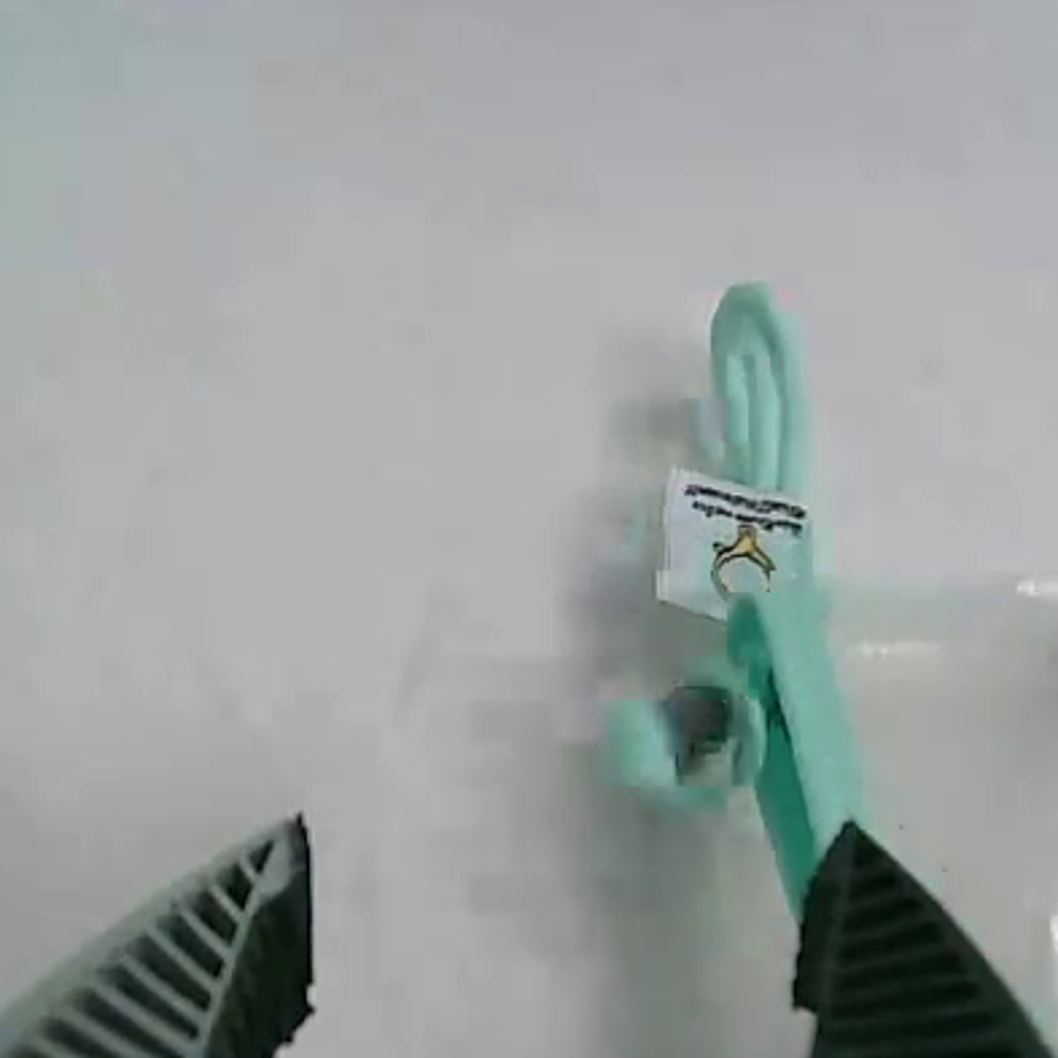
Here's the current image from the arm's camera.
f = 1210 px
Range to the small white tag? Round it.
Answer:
About 21 cm from the camera.
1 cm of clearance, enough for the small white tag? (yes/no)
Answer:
No.
